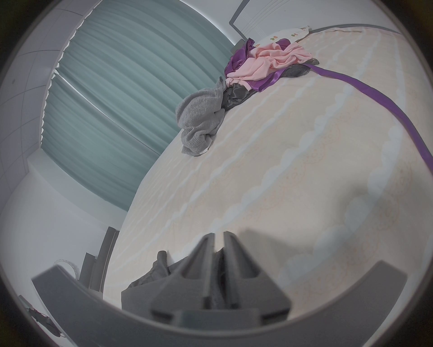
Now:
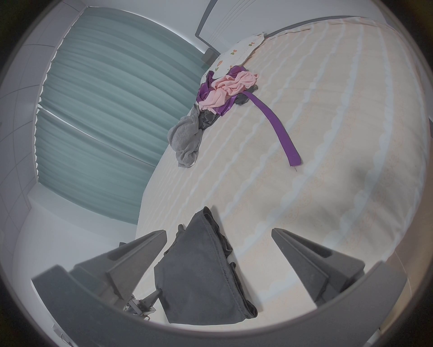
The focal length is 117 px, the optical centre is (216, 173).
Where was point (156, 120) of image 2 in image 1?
[171, 106]
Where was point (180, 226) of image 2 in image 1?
[162, 253]
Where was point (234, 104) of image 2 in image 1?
[282, 78]
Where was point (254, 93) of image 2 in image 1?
[315, 65]
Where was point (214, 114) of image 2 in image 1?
[248, 91]
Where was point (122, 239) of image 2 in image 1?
[112, 224]
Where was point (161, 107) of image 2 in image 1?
[178, 93]
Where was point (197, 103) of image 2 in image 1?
[225, 76]
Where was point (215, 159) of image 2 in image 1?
[251, 143]
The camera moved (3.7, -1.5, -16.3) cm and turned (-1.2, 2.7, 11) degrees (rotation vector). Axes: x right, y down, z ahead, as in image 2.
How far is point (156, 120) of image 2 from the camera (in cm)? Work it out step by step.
Same point in image 1: (171, 106)
Lens distortion: too large to triangulate
Depth ≈ 137.2 cm
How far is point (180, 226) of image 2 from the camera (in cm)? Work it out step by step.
Same point in image 1: (162, 253)
Lens distortion: too large to triangulate
Depth ≈ 31.0 cm
